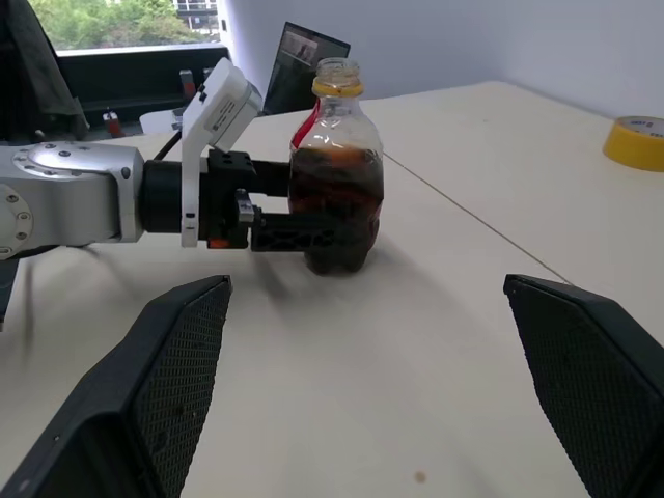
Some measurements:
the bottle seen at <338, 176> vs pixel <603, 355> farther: The bottle seen at <338, 176>.
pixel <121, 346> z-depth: 6.7 cm.
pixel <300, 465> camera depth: 20.5 cm.
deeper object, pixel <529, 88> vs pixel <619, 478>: Pixel <529, 88>.
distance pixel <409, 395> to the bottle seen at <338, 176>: 14.2 cm.
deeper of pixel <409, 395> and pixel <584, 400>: Pixel <409, 395>.
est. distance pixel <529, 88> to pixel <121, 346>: 79.5 cm.
